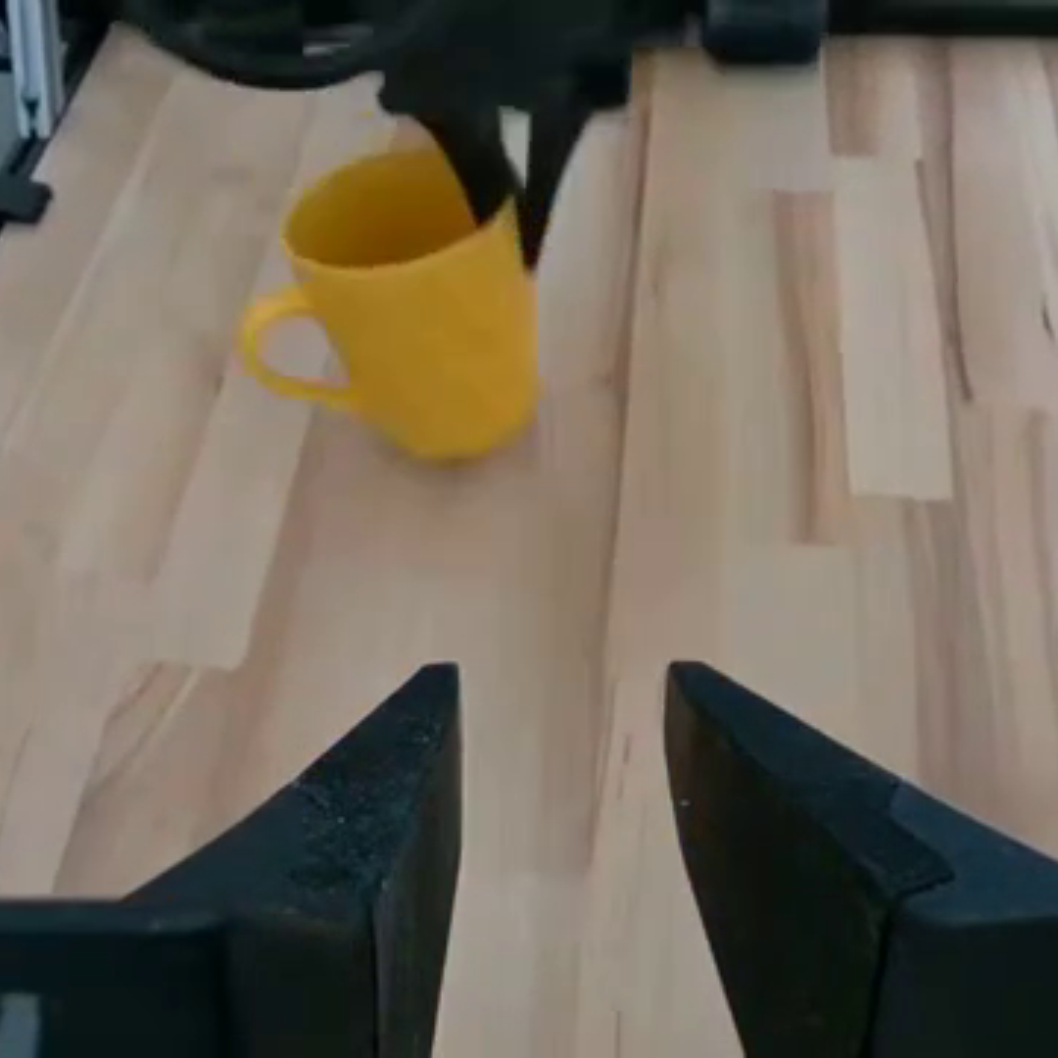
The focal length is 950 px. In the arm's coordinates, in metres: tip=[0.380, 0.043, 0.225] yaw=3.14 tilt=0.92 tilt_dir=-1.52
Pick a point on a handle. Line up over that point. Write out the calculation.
Handle: at (271, 377)
Going straight down, the gripper lands at: (561, 977)
Offset right in the picture: about -0.120 m
Offset up in the picture: about 0.248 m
Picture right, in the arm's axes = (cos(yaw), sin(yaw)) = (cos(3.14), sin(3.14)) = (-1.000, 0.002)
Picture up, in the arm's axes = (-sin(yaw), cos(yaw)) = (-0.002, -1.000)
Move = offset right * picture right + offset up * picture up = -0.120 * (-1.000, 0.002) + 0.248 * (-0.002, -1.000) = (0.120, -0.248) m
Target = tip + move = (0.380, 0.043) + (0.120, -0.248) = (0.500, -0.205) m
Length of the move = sqrt(0.120^2 + (-0.248)^2) = 0.276 m
Lined up to begin with (within 0.02 m)? 0.276 >= 0.02, so no
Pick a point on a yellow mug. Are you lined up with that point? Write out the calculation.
Yellow mug: at (415, 292)
Going straight down, the gripper lands at: (561, 977)
Offset right in the picture: about -0.041 m
Offset up in the picture: about 0.200 m
Picture right, in the arm's axes = (cos(yaw), sin(yaw)) = (cos(3.14), sin(3.14)) = (-1.000, 0.002)
Picture up, in the arm's axes = (-sin(yaw), cos(yaw)) = (-0.002, -1.000)
Move = offset right * picture right + offset up * picture up = -0.041 * (-1.000, 0.002) + 0.200 * (-0.002, -1.000) = (0.041, -0.200) m
Target = tip + move = (0.380, 0.043) + (0.041, -0.200) = (0.421, -0.157) m
Length of the move = sqrt(0.041^2 + (-0.200)^2) = 0.204 m
Lined up (within 0.02 m)? 0.204 >= 0.02, so no
